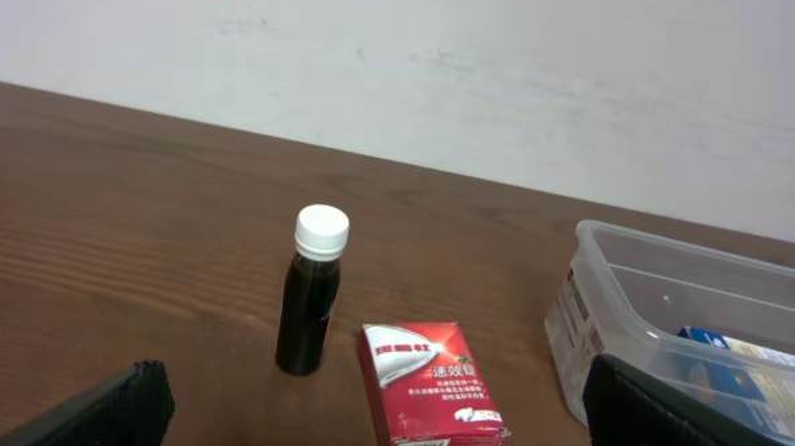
How much further along its pointing direction must the tool tip go to reach the level of the red carton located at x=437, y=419?
A) 10.0cm B) 16.1cm C) 25.7cm D) 6.3cm
A
Question for the scene: gripper goes 11cm ahead in its facing direction — is the bottle still beyond it?
A) Yes B) No
A
Sideways, where's the bottle compared to the fingertips?
A) 3.1cm left B) 3.1cm right
A
